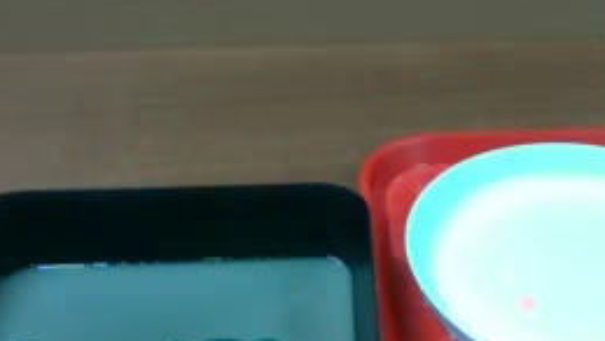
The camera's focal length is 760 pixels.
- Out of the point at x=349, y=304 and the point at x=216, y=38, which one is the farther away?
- the point at x=216, y=38
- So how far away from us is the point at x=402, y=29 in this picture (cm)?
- 62.5 centimetres
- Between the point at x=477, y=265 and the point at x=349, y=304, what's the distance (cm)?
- 6.9 centimetres
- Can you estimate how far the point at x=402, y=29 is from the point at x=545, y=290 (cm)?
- 32.1 centimetres
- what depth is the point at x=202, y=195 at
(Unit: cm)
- 37.9 centimetres
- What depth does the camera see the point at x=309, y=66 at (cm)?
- 59.4 centimetres
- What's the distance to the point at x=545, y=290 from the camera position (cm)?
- 35.9 centimetres
